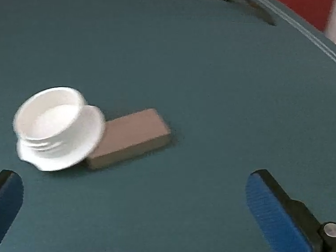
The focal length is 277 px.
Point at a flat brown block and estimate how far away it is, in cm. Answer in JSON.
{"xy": [131, 145], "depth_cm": 18.1}
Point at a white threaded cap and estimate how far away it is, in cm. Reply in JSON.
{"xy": [57, 129], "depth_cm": 17.4}
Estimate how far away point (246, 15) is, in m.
0.376
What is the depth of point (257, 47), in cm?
31.1
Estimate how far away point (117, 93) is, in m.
0.239
